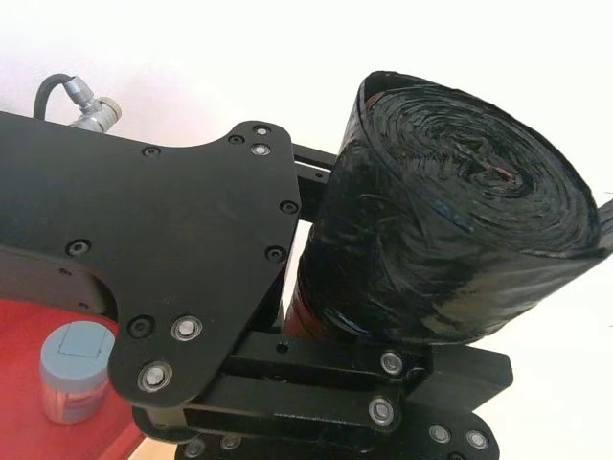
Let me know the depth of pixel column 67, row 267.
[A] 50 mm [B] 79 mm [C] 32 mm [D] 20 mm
[B]
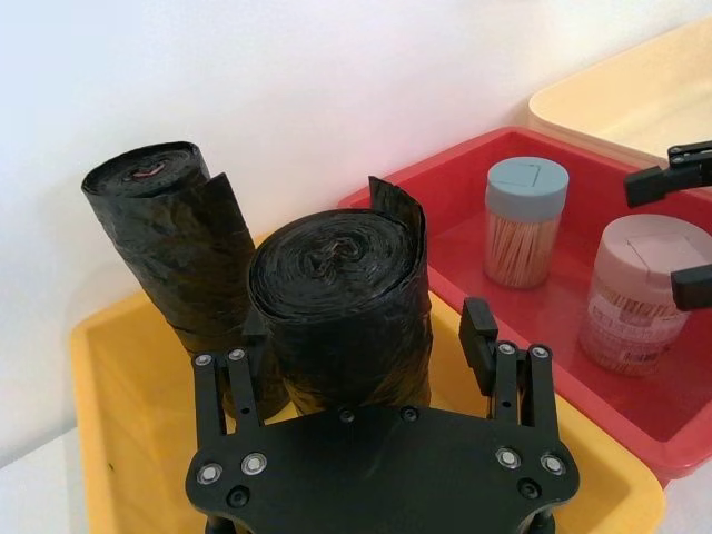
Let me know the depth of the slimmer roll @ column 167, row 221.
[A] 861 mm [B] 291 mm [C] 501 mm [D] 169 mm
[D]
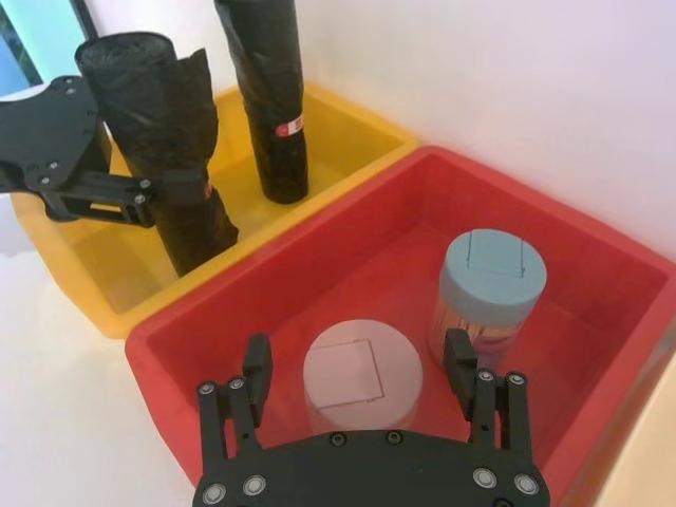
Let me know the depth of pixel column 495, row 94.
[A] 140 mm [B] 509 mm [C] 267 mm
[C]
